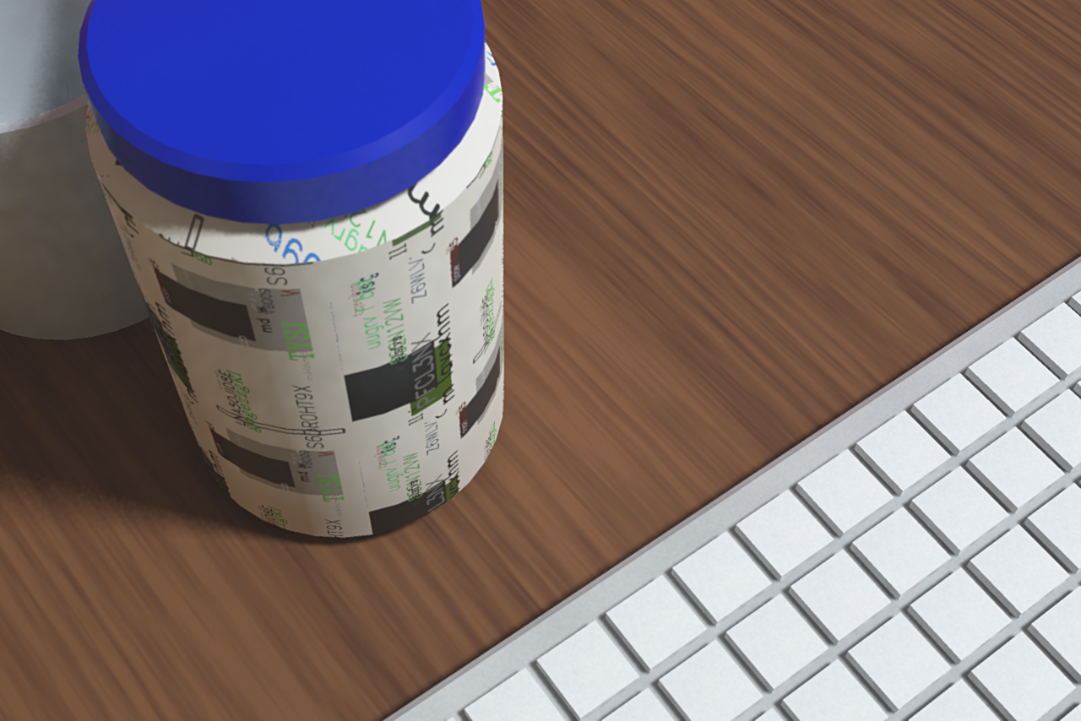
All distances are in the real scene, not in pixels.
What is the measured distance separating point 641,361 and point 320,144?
0.508 ft

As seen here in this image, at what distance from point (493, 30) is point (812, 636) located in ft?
0.725

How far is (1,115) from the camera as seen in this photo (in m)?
0.392

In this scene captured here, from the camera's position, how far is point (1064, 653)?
0.306 m

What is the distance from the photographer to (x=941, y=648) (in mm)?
309

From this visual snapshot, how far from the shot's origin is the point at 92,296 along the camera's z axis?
0.355 metres

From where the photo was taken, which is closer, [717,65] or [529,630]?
[529,630]

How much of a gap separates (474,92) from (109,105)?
62 millimetres

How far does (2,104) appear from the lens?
0.389 m

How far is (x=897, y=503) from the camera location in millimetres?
329

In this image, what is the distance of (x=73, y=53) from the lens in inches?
15.15

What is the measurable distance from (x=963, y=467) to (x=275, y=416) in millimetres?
165

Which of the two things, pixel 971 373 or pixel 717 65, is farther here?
pixel 717 65

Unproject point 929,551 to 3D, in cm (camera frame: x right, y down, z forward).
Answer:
(8.9, 4.4, 31.9)

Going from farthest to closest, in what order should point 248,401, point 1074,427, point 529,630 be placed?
point 1074,427, point 529,630, point 248,401

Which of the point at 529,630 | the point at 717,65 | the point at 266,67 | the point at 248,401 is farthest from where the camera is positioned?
the point at 717,65

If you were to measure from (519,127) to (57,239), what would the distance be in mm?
141

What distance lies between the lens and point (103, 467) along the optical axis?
0.347 meters

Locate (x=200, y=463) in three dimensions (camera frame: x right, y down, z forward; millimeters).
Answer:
(-85, 26, 348)

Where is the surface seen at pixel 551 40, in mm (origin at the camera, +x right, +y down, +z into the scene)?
(4, -100, 433)

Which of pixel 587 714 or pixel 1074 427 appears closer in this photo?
pixel 587 714

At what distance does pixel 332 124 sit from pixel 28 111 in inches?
7.89

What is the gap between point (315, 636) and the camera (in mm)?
323
